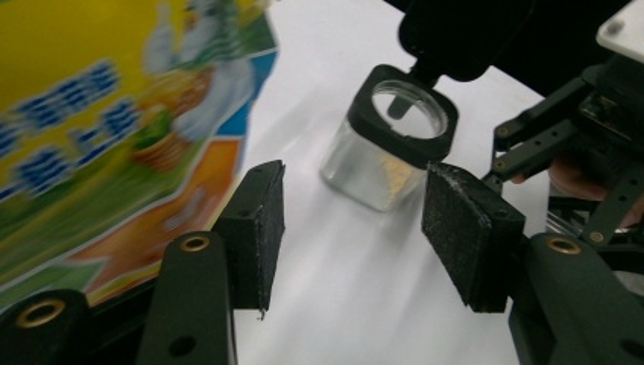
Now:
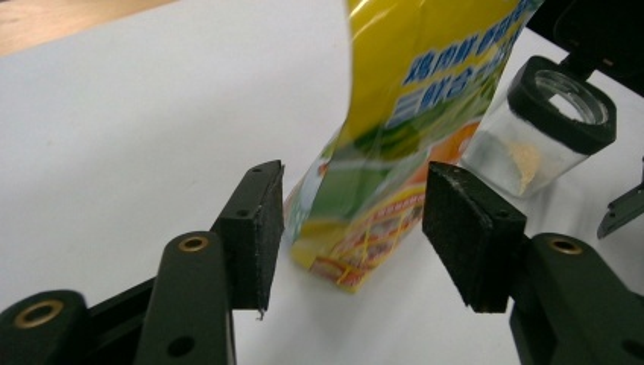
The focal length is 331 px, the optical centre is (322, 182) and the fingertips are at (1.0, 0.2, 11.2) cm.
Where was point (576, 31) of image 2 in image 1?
[418, 37]
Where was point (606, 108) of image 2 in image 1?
[447, 118]
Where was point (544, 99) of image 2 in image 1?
[377, 117]
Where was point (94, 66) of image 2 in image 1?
out of view
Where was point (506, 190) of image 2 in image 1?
[369, 204]
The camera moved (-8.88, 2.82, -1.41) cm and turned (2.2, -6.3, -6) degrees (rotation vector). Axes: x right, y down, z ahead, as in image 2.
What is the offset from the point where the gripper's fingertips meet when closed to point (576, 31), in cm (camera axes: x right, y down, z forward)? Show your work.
In image 1: (418, 37)
Lens distortion: small
Corrected for the turn = (418, 37) rotated by (-2.2, 6.3, 6) degrees = (472, 59)
Disparity in x = 472 - 576 = -104 px
Pixels from centre = 472 - 322 = 150 px
Depth = (focal length * move right - pixels from centre * move ahead) / disparity = (331 * (-8.88) - 150 * (-1.41)) / (-104) = (-2939.28 - (-211.5)) / (-104) = -2727.78 / (-104) = 26.2 cm
Right of the camera: about 20.4 cm
Down from the camera: about -12.1 cm
Offset = (right, down, depth) - fingertips = (20.4, -12.1, 26.2) - (1.0, 0.2, 11.2) = (19.4, -12.3, 15.0) cm
Between the fingers? no
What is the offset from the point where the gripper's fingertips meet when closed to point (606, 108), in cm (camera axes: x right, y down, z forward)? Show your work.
In image 1: (447, 118)
Lens distortion: small
Corrected for the turn = (447, 118) rotated by (-2.2, 6.3, 6) degrees = (495, 144)
Disparity in x = 495 - 606 = -111 px
Pixels from centre = 495 - 322 = 173 px
Depth = (focal length * move right - pixels from centre * move ahead) / disparity = (331 * (-8.88) - 173 * (-1.41)) / (-111) = (-2939.28 - (-243.93)) / (-111) = -2695.35 / (-111) = 24.3 cm
Right of the camera: about 21.2 cm
Down from the camera: about -5.5 cm
Offset = (right, down, depth) - fingertips = (21.2, -5.5, 24.3) - (1.0, 0.2, 11.2) = (20.2, -5.7, 13.1) cm
Between the fingers? no
